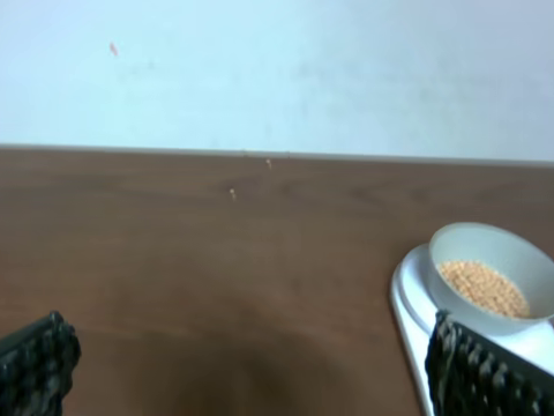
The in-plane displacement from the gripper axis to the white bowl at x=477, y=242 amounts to 0.235 m to the right and 0.133 m down.
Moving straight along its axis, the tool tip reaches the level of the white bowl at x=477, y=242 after 0.269 m.
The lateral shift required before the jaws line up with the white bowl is 0.235 m to the right.
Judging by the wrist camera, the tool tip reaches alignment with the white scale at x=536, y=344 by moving down.
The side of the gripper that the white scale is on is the right.
